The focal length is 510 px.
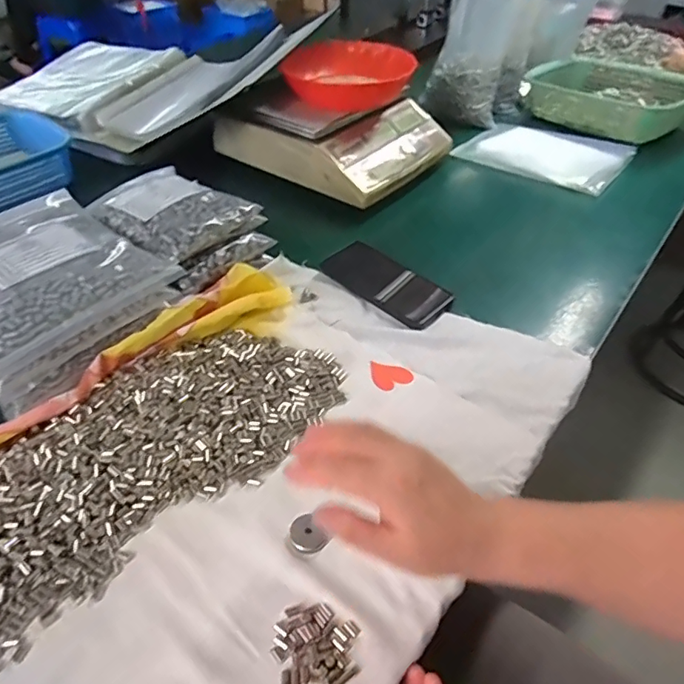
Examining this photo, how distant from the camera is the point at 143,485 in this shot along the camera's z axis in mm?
427

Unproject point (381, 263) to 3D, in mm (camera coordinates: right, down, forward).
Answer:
(51, -101, 660)

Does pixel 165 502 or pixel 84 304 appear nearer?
pixel 165 502

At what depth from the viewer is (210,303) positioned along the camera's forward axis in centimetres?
56.0

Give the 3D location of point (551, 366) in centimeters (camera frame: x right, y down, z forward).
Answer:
(22.2, 2.5, 53.8)

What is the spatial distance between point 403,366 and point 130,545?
0.300m

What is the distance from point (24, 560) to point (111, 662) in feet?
0.347

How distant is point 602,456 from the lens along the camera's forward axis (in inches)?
57.02

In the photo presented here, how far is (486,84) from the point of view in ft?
3.239

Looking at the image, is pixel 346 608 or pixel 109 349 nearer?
pixel 346 608

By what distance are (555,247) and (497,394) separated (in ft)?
1.155

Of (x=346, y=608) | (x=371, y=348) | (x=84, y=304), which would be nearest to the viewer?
(x=346, y=608)

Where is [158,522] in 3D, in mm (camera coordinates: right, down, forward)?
(-150, 148, 415)

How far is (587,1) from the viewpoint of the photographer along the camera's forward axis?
43.98 inches

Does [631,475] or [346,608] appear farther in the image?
[631,475]

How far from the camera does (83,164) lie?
2.944 feet

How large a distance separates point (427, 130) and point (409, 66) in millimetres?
107

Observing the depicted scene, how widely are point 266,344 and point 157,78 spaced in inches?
27.38

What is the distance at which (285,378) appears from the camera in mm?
521

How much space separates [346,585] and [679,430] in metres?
1.457

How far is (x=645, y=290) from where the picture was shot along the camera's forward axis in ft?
4.362

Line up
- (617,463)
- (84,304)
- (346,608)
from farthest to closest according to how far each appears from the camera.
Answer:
(617,463), (84,304), (346,608)

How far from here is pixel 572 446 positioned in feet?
4.778
